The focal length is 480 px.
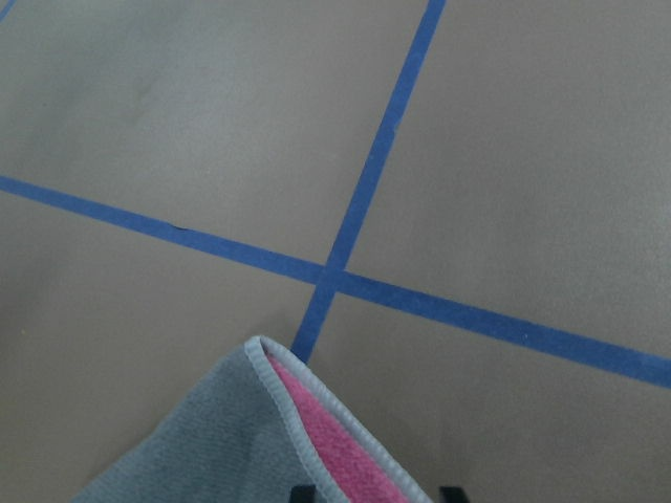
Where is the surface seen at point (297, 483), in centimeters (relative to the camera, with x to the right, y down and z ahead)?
(-1.4, 8.5, 17.6)

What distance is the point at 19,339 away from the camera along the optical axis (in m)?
0.265

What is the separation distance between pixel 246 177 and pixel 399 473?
16.6 cm

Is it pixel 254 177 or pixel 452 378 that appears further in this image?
pixel 254 177

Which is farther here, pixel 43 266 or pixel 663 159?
pixel 43 266

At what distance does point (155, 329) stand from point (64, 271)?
7.9cm

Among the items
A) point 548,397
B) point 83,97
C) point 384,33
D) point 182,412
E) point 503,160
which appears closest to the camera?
point 548,397

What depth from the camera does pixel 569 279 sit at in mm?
188

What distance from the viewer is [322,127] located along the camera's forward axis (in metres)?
0.259

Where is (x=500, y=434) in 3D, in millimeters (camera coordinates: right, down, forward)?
(59, 67, 174)

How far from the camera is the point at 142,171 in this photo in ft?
0.948

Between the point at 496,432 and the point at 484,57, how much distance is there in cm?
17.9

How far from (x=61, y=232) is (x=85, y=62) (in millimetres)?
145

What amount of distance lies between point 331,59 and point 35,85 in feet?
0.792

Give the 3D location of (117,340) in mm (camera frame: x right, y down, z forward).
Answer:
(-110, 46, 244)

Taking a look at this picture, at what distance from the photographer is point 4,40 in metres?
0.407

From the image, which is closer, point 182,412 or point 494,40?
point 182,412

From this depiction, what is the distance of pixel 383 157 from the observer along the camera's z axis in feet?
0.783

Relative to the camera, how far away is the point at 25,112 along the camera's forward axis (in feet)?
1.158

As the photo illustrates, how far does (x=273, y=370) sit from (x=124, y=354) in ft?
0.314

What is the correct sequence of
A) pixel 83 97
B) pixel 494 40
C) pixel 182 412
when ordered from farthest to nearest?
pixel 83 97
pixel 494 40
pixel 182 412

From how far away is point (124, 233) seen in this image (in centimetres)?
27.3

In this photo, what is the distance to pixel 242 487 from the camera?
184mm
